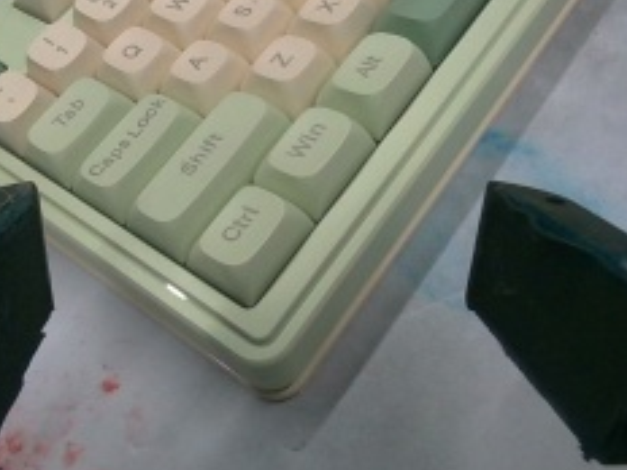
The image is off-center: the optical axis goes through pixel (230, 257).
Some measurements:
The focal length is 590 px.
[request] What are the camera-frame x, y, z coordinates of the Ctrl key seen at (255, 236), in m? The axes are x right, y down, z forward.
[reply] (0.005, -0.004, 0.117)
